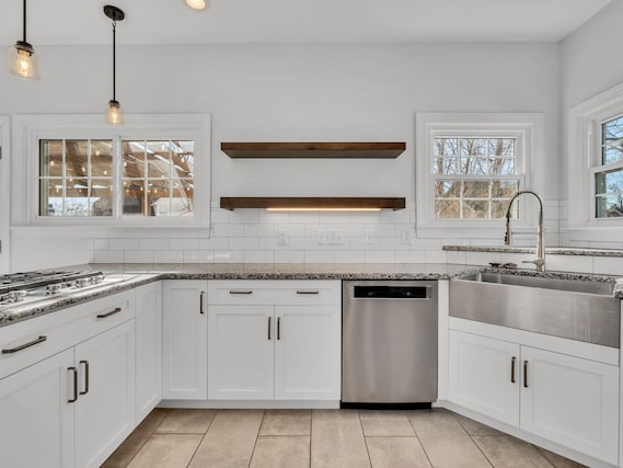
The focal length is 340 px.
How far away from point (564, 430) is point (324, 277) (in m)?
1.46

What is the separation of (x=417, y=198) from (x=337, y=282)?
1.12 meters

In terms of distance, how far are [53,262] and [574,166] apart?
4305 mm

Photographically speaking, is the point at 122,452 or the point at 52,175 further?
the point at 52,175

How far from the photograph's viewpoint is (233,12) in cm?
248

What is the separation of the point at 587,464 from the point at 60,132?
4.20m

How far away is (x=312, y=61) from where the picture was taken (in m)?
2.85

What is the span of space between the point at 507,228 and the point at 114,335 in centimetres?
237

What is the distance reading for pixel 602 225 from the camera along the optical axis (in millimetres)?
2505

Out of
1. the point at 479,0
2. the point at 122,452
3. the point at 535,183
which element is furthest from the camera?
the point at 535,183

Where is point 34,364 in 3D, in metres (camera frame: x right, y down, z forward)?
(-0.98, 0.46, 1.24)

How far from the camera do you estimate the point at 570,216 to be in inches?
106

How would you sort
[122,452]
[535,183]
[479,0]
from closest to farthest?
[122,452], [479,0], [535,183]

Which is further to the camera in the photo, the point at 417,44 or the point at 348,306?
the point at 417,44

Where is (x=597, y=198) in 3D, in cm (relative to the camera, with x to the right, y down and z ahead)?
(219, -27, 259)

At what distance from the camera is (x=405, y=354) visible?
218 centimetres

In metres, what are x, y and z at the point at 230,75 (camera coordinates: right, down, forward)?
(-0.67, -1.32, 2.87)

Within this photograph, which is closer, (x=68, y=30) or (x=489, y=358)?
(x=489, y=358)

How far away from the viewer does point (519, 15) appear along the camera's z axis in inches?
97.7

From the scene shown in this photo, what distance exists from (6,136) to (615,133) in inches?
187

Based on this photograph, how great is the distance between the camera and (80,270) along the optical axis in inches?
89.7

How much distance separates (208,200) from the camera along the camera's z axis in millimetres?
2853

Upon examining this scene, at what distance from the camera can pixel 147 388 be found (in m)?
2.03
